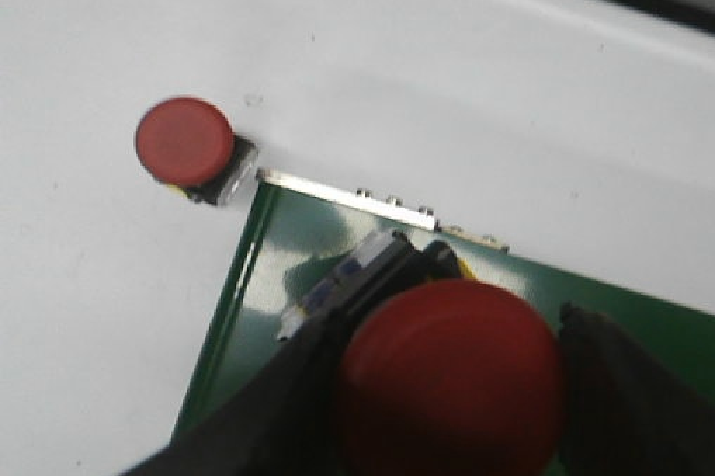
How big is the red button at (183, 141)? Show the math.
Actual size ≈ 3.6 cm
Edges: (152, 173), (217, 108)
Size in the image = sqrt((217 - 152)^2 + (173 - 108)^2) = 92 px
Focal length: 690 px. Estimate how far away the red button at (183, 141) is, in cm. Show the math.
Distance from the camera = focal length * actual size / size in the image = 690 * 3.6 / 92 = 27.0 cm
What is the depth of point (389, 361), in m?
0.107
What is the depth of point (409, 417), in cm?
10.6
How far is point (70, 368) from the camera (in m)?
0.335
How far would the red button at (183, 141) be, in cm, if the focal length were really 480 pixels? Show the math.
Distance from the camera = focal length * actual size / size in the image = 480 * 3.6 / 92 = 18.8 cm
